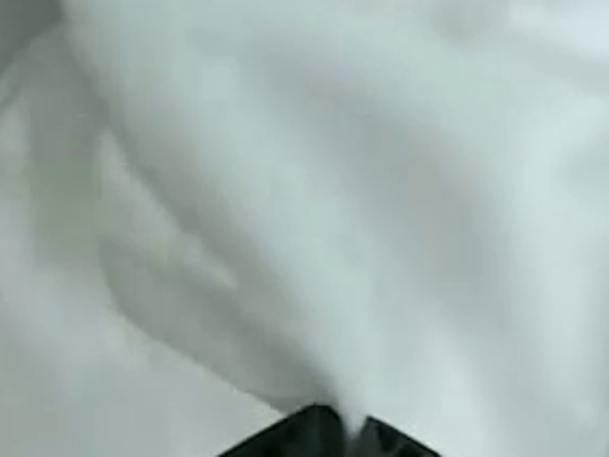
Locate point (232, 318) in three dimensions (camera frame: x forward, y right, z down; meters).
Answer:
(0.144, -0.011, 0.013)

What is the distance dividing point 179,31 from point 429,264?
48 mm

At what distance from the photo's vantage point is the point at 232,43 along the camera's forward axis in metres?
0.138

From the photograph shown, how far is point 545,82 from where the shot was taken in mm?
139

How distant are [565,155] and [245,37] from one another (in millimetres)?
49

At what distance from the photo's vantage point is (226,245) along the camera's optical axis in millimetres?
141

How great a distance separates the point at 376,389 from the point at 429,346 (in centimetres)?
1.1

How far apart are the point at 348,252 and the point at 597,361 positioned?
0.043 meters

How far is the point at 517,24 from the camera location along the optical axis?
0.139 m

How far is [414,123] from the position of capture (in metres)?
0.138

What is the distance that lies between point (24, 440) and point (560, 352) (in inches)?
3.40

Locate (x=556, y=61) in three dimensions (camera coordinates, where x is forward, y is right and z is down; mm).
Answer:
(139, 36, -24)

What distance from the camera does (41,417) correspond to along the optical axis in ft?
0.517

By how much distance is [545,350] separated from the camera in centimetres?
14.5

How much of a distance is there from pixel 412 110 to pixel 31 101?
56mm

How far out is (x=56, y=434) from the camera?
0.158m

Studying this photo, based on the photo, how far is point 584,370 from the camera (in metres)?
0.146

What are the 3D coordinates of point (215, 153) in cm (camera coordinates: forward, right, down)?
(13.8, -1.2, -1.0)
